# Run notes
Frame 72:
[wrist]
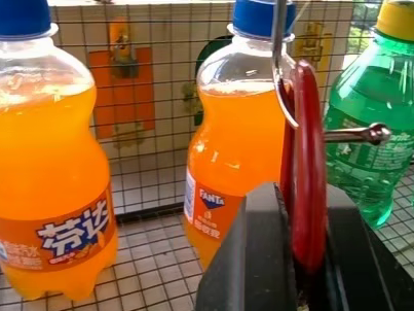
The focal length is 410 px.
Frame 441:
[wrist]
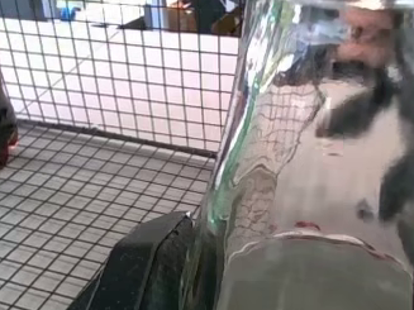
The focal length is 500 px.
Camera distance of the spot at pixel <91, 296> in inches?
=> 2.7 in
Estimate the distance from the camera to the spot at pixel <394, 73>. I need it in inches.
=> 2.8 in
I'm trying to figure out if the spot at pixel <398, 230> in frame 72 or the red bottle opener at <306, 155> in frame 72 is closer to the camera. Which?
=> the red bottle opener at <306, 155> in frame 72
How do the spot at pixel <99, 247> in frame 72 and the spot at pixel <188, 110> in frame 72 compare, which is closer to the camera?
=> the spot at pixel <99, 247> in frame 72
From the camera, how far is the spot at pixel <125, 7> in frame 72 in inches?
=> 12.0 in
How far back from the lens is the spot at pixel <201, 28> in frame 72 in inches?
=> 12.9 in
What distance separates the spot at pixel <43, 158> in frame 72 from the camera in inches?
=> 7.5 in
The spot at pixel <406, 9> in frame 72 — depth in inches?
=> 8.6 in
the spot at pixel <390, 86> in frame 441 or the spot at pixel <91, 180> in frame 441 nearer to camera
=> the spot at pixel <390, 86> in frame 441
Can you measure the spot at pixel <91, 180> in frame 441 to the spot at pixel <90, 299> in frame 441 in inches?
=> 10.6 in
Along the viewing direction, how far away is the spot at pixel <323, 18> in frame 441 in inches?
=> 2.8 in
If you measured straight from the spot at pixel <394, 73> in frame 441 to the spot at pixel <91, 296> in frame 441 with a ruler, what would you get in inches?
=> 2.1 in
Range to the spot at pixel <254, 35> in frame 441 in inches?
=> 3.0 in
